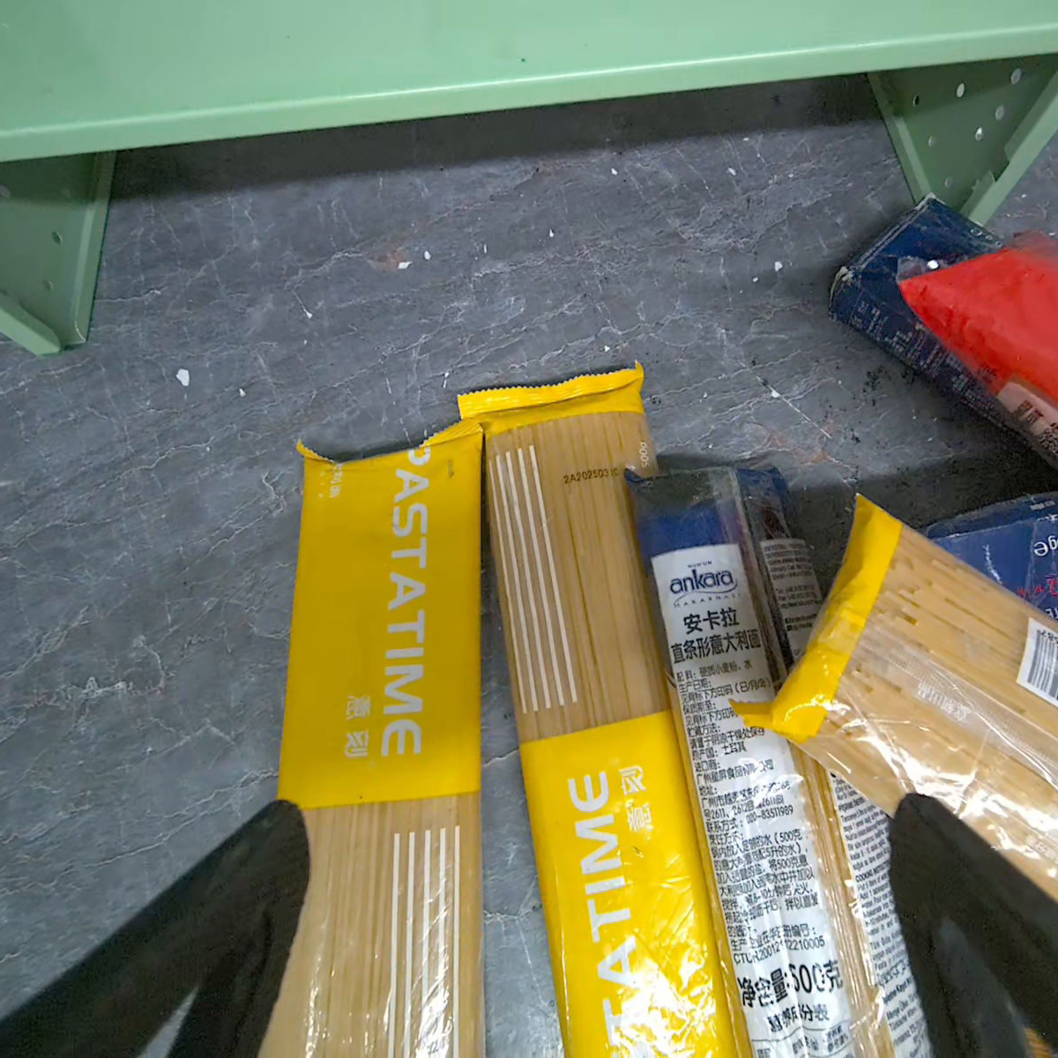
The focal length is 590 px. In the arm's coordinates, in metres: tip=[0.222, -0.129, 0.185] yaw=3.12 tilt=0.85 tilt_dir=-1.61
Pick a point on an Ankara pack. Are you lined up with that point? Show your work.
Ankara pack: pixel (726, 659)
Where the gripper would land if lowered vertically: (591, 791)
Offset right in the picture ≈ 0.052 m
Offset up in the picture ≈ 0.044 m
Picture right, in the arm's axes = (cos(yaw), sin(yaw)) = (cos(3.12), sin(3.12)) = (-1.000, 0.022)
Picture up, in the arm's axes = (-sin(yaw), cos(yaw)) = (-0.022, -1.000)
Move = offset right * picture right + offset up * picture up = 0.052 * (-1.000, 0.022) + 0.044 * (-0.022, -1.000) = (-0.053, -0.043) m
New position = tip + move = (0.222, -0.129) + (-0.053, -0.043) = (0.169, -0.172) m
Length of the move = sqrt((-0.053)^2 + (-0.043)^2) = 0.068 m
Lined up (within 0.02 m)? 0.068 >= 0.02, so no
